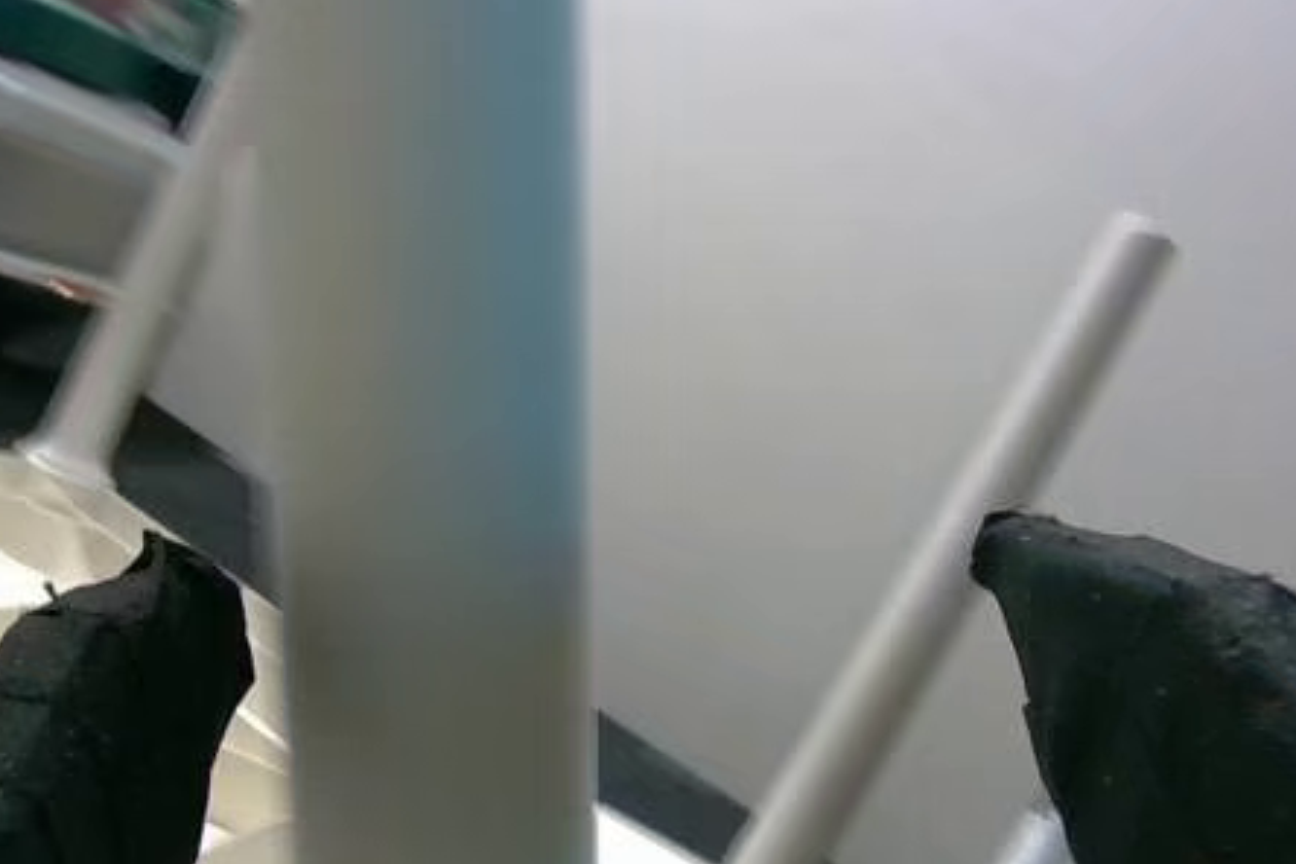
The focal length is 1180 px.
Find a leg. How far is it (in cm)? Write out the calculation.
Location: (415, 503)
Opposite edges: (265, 475), (584, 470)
Size in pixels = sqrt((584 - 265)**2 + (475 - 470)**2) = 319 px
Real size ~ 2.6 cm
Distance = focal length * real size / size in pixels = 1180 * 2.6 / 319 = 9.6 cm
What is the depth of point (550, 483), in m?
0.093
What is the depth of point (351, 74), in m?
0.085
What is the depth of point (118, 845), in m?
0.075
